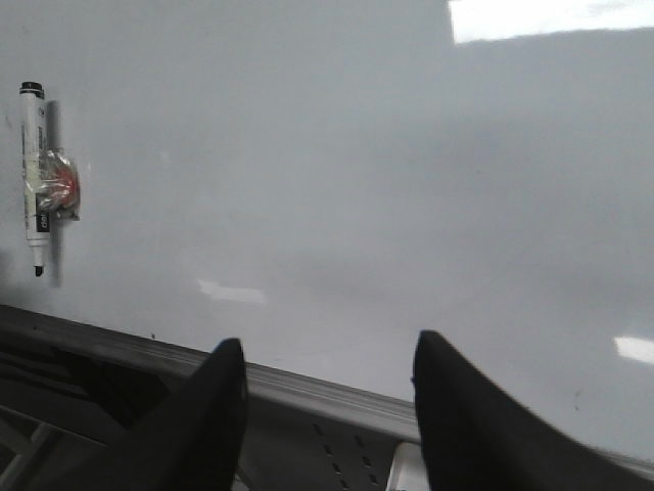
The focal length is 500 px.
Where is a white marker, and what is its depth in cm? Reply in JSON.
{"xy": [33, 97], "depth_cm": 37.8}
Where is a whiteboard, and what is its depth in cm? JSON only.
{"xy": [321, 181], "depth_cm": 30.4}
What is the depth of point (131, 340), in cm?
35.3
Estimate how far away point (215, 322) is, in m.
0.332
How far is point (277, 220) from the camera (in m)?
0.316
